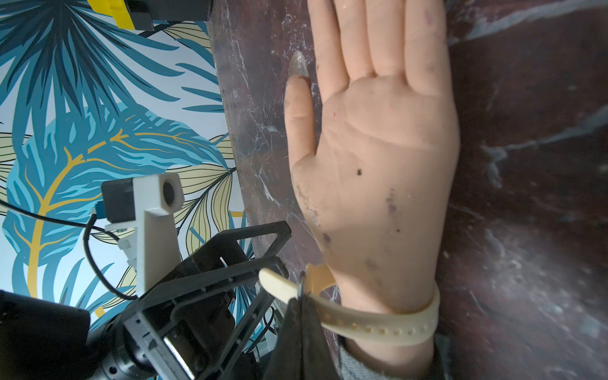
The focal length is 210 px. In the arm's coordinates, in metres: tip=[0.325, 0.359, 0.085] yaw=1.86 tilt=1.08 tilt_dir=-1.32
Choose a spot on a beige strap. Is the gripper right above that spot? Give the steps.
Beige strap: pixel (391, 329)
Where the gripper would land: (346, 286)
Error right in the image ≈ 0.025 m
Error up in the image ≈ 0.000 m
Image right, in the arm's axes = (cos(yaw), sin(yaw)) = (cos(1.86), sin(1.86)) = (-0.285, 0.958)
Image up, in the arm's axes = (-sin(yaw), cos(yaw)) = (-0.958, -0.285)
Move = error right · image right + error up · image up = 0.025 · (-0.285, 0.958) + 0.000 · (-0.958, -0.285) = (-0.007, 0.024) m
New position = tip + move = (0.325, 0.359) + (-0.007, 0.024) = (0.318, 0.383) m
Length of the move = √((-0.007)² + 0.024²) = 0.025 m
Lined up (within 0.02 m)? 0.025 ≥ 0.02, so no
